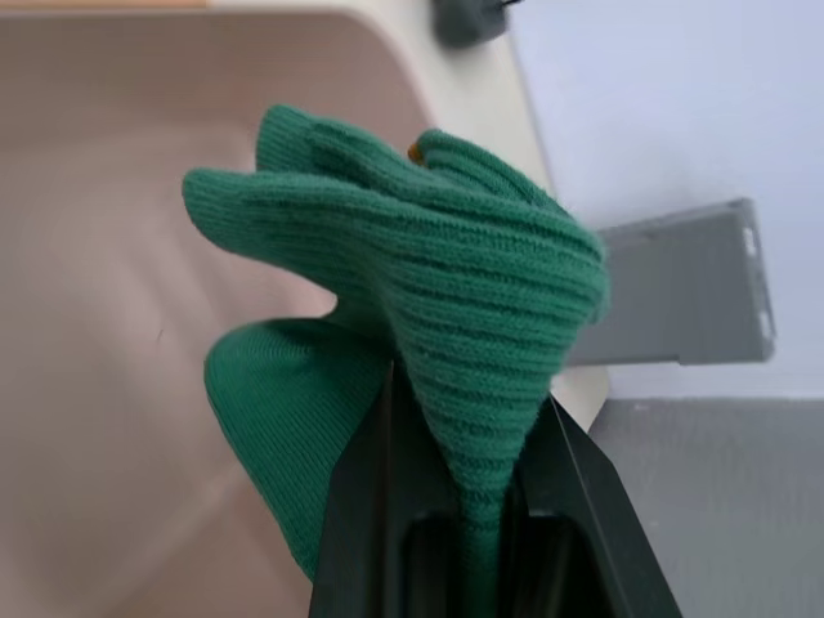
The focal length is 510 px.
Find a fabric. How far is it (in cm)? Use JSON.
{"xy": [458, 271], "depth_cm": 5.9}
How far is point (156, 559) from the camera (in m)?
0.19
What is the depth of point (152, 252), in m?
0.21
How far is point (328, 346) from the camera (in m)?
0.11
